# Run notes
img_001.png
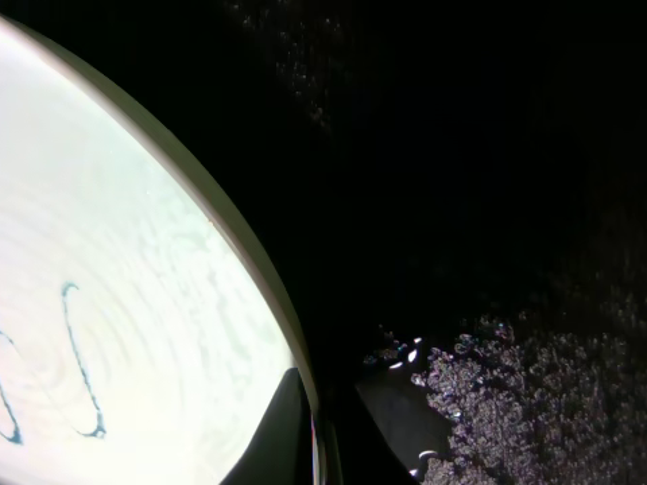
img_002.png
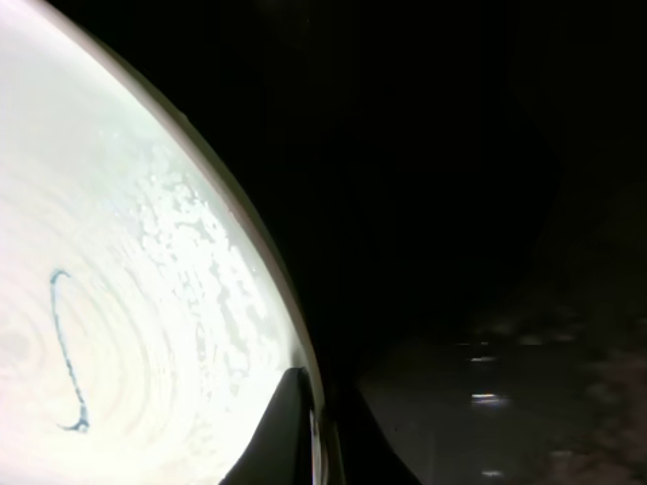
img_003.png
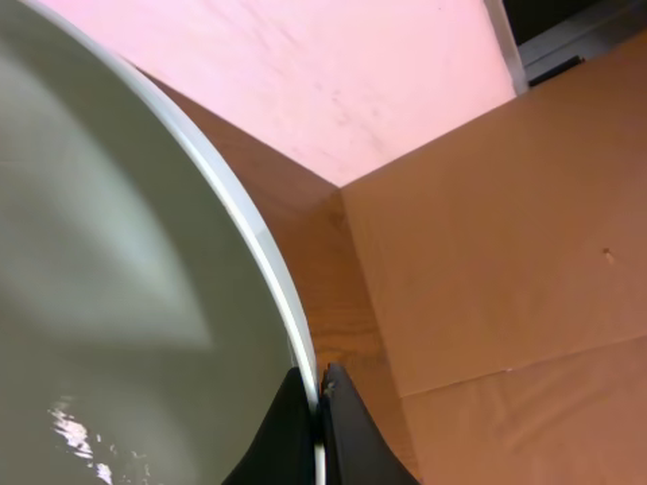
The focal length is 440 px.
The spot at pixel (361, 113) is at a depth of 67.9 centimeters.
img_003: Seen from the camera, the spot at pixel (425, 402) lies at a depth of 69.3 centimeters.
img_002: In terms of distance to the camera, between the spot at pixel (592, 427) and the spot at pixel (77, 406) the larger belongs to the spot at pixel (77, 406).
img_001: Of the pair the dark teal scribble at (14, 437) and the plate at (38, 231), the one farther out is the dark teal scribble.
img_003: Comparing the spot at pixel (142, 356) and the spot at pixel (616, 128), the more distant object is the spot at pixel (616, 128).
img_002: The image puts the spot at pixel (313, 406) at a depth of 7.6 centimeters.
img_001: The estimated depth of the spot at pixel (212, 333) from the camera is 10.4 centimeters.
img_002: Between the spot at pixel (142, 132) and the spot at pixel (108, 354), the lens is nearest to the spot at pixel (142, 132).
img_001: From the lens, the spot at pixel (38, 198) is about 9.9 centimeters away.
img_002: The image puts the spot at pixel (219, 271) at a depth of 9.7 centimeters.
